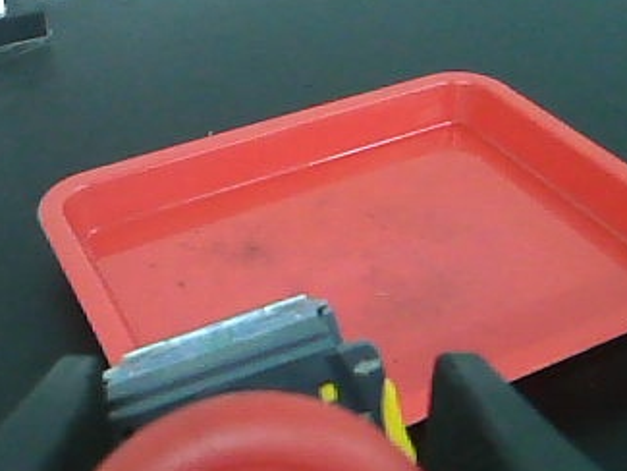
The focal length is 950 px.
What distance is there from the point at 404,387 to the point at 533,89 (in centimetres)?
33.6

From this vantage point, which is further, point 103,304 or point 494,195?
point 494,195

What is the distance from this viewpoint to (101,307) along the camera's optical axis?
485 millimetres

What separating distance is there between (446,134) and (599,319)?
23.2cm

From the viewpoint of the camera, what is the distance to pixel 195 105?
719 mm

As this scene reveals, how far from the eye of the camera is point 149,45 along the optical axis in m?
0.800

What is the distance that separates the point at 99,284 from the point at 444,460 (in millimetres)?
408

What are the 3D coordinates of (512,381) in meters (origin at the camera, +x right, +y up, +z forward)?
(0.100, -0.073, 0.488)

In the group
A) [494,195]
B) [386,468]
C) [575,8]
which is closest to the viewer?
[386,468]

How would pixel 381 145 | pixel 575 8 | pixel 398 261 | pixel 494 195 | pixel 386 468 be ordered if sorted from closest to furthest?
1. pixel 386 468
2. pixel 398 261
3. pixel 494 195
4. pixel 381 145
5. pixel 575 8

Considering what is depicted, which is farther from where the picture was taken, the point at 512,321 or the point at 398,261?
the point at 398,261

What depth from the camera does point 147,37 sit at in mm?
813

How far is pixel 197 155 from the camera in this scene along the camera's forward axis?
0.604m

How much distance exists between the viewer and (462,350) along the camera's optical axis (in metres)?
0.504

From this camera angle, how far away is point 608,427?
466mm

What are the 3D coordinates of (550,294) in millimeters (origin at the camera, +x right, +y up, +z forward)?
(132, -32, 538)

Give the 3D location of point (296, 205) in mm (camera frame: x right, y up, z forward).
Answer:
(-11, 19, 606)

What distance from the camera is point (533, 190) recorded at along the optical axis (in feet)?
2.033

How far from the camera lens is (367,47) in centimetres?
79.1

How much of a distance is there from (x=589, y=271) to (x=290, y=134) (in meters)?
0.207

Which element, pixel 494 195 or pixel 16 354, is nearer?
pixel 16 354

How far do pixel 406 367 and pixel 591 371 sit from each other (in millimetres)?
93

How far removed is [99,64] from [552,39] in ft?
1.242
